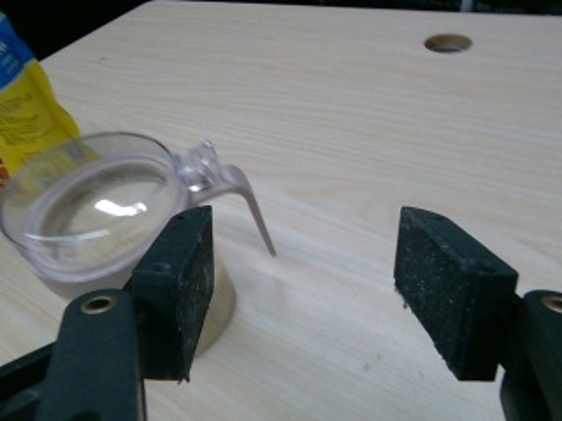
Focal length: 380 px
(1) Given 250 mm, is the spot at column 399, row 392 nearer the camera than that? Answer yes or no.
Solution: Yes
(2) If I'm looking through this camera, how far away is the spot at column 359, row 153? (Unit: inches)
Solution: The camera is 12.5 in from the spot at column 359, row 153.
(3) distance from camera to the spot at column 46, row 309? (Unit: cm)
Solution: Roughly 25.2 cm from the viewpoint.
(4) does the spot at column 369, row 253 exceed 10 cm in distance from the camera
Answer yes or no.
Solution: Yes
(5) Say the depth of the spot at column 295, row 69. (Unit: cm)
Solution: 43.3 cm or so.
